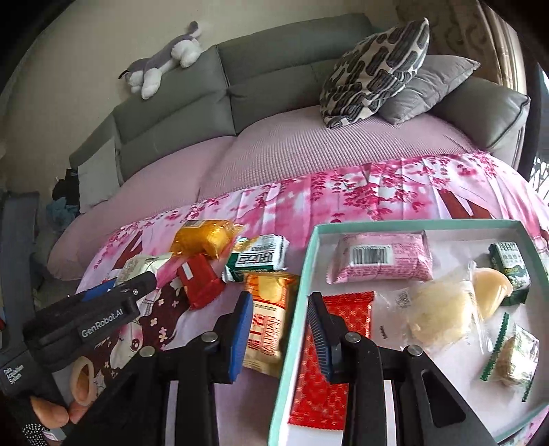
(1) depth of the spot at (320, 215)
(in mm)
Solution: 279mm.
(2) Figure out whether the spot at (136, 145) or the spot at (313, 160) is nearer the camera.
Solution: The spot at (313, 160).
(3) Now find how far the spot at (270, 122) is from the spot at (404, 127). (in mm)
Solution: 473mm.
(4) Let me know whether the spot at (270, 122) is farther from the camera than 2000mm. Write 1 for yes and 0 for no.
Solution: 0
